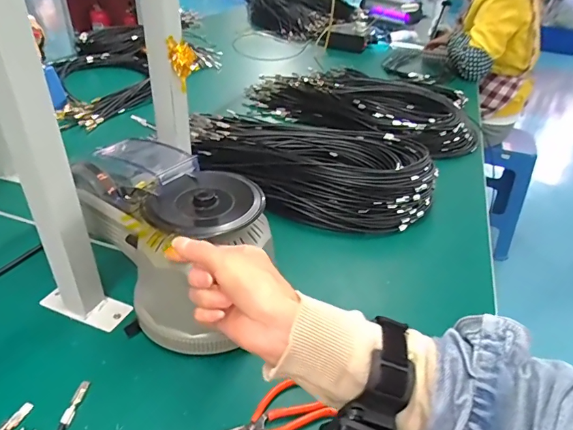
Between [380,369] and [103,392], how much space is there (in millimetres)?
269

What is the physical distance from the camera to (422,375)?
296mm

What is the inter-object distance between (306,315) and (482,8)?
163.1 centimetres

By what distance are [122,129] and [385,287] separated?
0.940 metres

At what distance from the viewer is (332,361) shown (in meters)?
0.294

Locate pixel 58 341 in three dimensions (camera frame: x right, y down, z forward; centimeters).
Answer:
(-23.7, 13.3, 44.4)

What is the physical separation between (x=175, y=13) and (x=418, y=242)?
1.002 meters

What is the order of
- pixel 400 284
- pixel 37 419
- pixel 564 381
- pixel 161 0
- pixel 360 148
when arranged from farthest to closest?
pixel 400 284, pixel 360 148, pixel 161 0, pixel 37 419, pixel 564 381

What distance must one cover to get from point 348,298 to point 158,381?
3.581 feet

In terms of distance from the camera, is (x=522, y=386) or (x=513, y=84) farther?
(x=513, y=84)

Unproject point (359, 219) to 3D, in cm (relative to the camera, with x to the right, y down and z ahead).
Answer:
(11.1, 0.6, 61.8)

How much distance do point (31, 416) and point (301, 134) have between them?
0.597 m

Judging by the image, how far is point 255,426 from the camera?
0.373m

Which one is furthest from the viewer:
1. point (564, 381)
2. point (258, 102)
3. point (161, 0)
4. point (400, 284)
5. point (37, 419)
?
point (400, 284)

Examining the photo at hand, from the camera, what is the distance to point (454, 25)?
5.115ft

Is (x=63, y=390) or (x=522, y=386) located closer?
(x=522, y=386)

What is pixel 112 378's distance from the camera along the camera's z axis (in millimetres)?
412

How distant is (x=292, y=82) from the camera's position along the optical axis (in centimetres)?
115.6

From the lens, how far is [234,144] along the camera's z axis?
72.7 cm

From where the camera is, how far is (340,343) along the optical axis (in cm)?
29.3

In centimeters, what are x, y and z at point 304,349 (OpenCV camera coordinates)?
(1.3, 9.6, 29.2)

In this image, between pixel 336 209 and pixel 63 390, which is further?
pixel 336 209

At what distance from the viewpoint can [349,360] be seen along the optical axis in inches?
11.58
